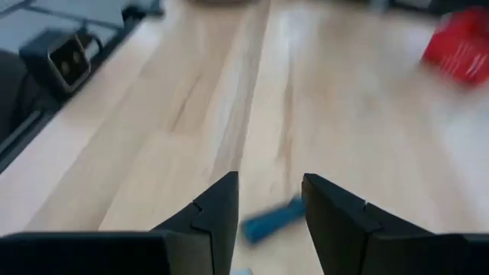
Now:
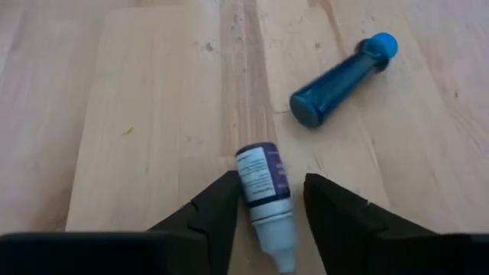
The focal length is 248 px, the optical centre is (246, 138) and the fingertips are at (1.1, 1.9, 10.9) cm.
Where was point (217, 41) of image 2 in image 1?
[211, 170]
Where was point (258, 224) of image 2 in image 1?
out of view
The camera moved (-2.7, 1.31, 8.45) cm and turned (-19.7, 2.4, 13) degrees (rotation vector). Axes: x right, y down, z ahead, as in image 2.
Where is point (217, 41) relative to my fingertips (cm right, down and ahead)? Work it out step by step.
Same point in image 1: (211, 170)
Lens distortion: small
Without the rotation = (211, 170) rotated by (19.7, -2.4, -13) degrees = (198, 93)
Parallax in y = 93 - 41 = 52 px
Pixels from centre = 93 - 138 = -45 px
Depth = (focal length · move down - pixels from centre · move ahead) / parallax = (248 · 1.31 - (-45) · 8.45) / 52 = (324.88 - (-380.25)) / 52 = 705.13 / 52 = 13.6 cm
Right of the camera = (x - centre x) · depth / focal length = (217 - 246) · 13.6 / 248 = -1.6 cm
Down from the camera = (y - centre y) · depth / focal length = (41 - 138) · 13.6 / 248 = -5.3 cm
Offset = (right, down, depth) - fingertips = (-1.6, -5.3, 13.6) - (1.1, 1.9, 10.9) = (-2.7, -7.2, 2.7) cm
Is that point where the fingertips would close? no
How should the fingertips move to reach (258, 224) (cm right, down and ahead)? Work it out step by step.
Same point in image 1: out of view, so can't triangulate
Estimated depth ≈ 9.4 cm
Right of the camera = (x - centre x) · depth / focal length = (258 - 246) · 9.4 / 248 = 0.5 cm
Down from the camera = (y - centre y) · depth / focal length = (224 - 138) · 9.4 / 248 = 3.3 cm
Offset = (right, down, depth) - fingertips = (0.5, 3.3, 9.4) - (1.1, 1.9, 10.9) = (-0.6, 1.4, -1.5) cm
Is that point where the fingertips would close? yes
